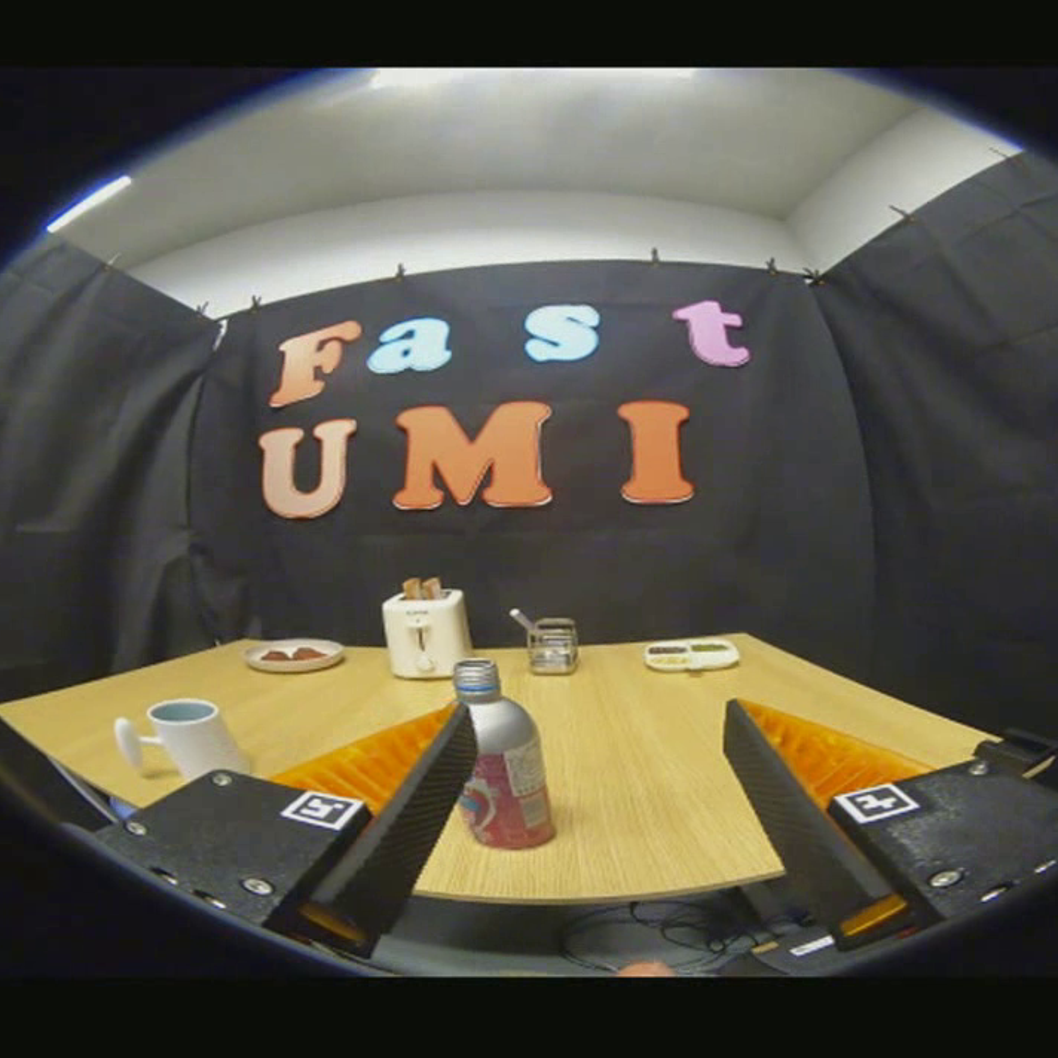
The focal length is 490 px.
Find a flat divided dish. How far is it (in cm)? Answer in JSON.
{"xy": [691, 656], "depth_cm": 80.0}
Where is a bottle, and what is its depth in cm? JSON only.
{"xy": [502, 761], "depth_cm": 25.5}
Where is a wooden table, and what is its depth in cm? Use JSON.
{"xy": [645, 820], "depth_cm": 32.1}
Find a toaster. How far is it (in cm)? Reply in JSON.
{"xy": [427, 629], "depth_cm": 75.2}
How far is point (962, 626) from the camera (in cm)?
74.3
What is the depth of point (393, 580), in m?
1.002
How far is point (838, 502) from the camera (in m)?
0.975
